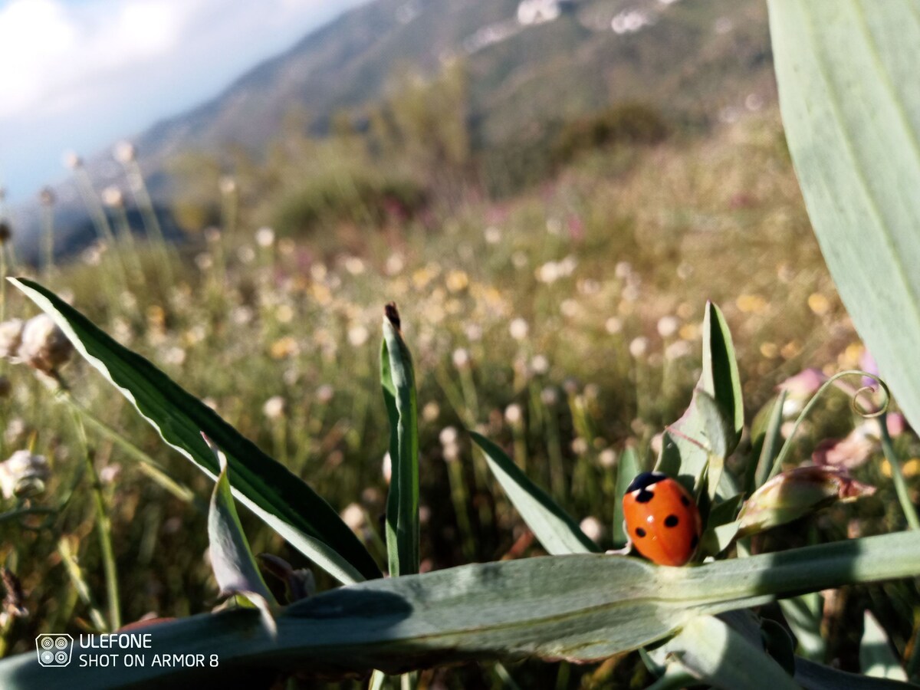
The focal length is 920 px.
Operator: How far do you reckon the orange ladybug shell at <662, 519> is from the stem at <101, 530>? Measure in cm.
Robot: 7.7 cm
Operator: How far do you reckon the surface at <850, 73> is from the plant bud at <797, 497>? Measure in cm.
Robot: 2.9 cm
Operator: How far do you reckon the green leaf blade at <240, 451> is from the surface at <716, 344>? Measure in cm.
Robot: 3.8 cm
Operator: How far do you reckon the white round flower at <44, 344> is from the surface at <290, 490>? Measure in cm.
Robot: 5.6 cm
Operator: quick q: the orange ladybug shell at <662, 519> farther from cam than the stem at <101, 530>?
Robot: No
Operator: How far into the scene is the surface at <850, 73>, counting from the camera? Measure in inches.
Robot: 2.5 in
